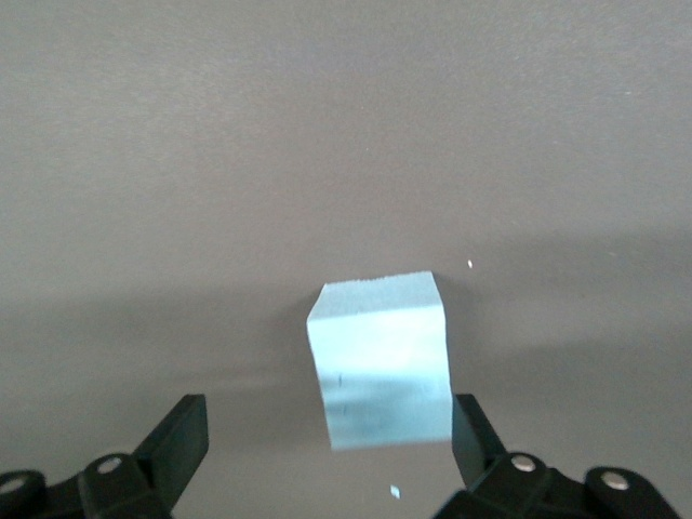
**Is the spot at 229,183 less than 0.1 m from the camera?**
No

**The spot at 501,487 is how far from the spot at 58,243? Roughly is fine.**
Close to 0.26 m.

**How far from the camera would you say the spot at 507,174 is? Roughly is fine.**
Approximately 0.22 m.

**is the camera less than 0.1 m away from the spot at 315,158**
No

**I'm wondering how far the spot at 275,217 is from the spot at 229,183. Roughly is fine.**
Roughly 0.03 m in a straight line.

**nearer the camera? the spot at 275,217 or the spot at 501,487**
It's the spot at 501,487.

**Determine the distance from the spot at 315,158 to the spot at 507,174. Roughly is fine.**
Roughly 0.10 m in a straight line.

